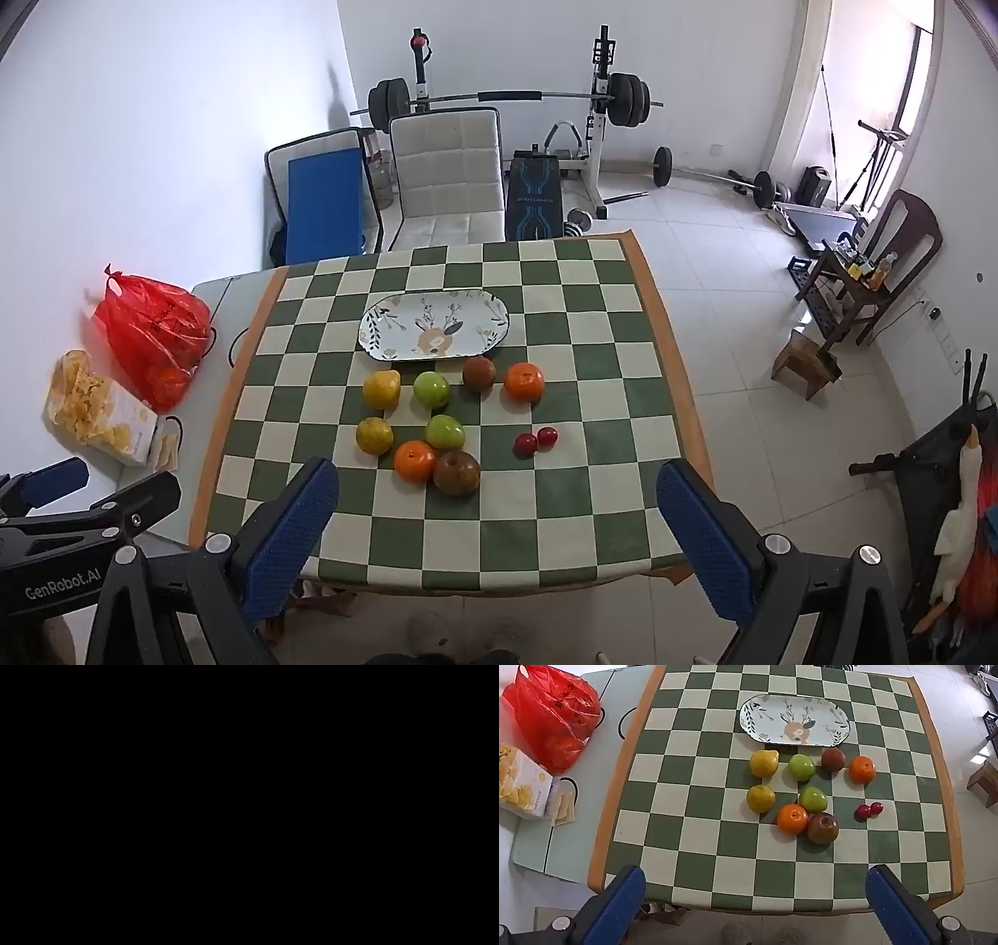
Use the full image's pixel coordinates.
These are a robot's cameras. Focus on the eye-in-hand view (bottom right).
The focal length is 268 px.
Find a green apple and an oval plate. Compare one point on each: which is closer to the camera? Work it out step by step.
Green apple: at (801, 768), depth ≈ 55.2 cm
Oval plate: at (752, 710), depth ≈ 65.2 cm
Depths: 55.2 < 65.2
Answer: green apple
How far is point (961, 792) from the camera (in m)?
1.350
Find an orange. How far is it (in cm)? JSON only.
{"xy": [862, 770], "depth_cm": 55.1}
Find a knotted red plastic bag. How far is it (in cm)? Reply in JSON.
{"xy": [550, 714], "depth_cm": 47.6}
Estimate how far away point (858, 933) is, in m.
1.041
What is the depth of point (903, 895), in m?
0.084
